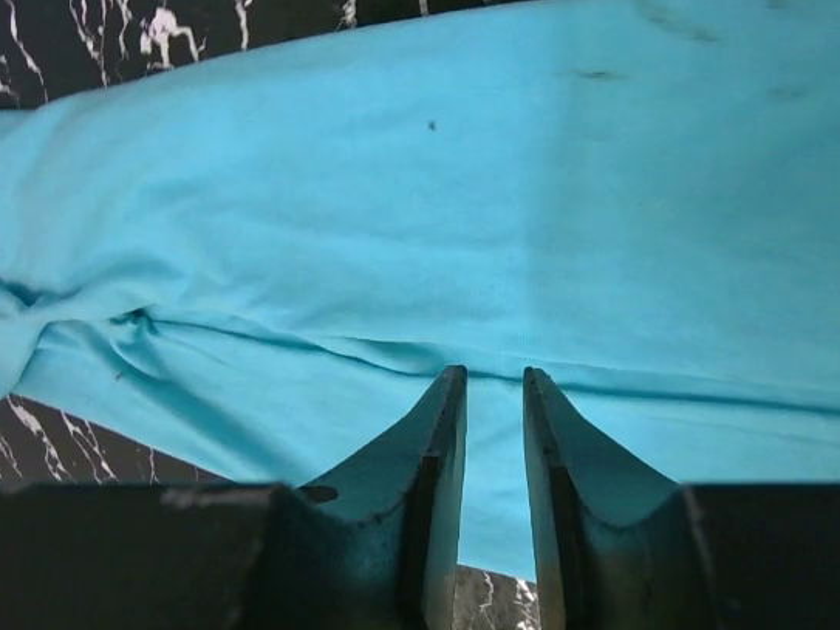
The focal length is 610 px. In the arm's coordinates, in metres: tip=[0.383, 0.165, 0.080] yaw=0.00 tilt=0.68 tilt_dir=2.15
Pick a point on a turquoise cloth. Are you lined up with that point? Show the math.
Turquoise cloth: at (698, 195)
Spot straight below the gripper: (571, 304)
Error right in the picture ≈ 0.038 m
Error up in the picture ≈ 0.039 m
Picture right, in the arm's axes = (cos(yaw), sin(yaw)) = (cos(0.00), sin(0.00)) = (1.000, 0.000)
Picture up, in the arm's axes = (-sin(yaw), cos(yaw)) = (0.000, 1.000)
Move = error right * picture right + error up * picture up = 0.038 * (1.000, 0.000) + 0.039 * (0.000, 1.000) = (0.038, 0.039) m
New position = tip + move = (0.383, 0.165) + (0.038, 0.039) = (0.421, 0.204) m
Length of the move = sqrt(0.038^2 + 0.039^2) = 0.054 m
Lined up (within 0.02 m)? 0.054 >= 0.02, so no
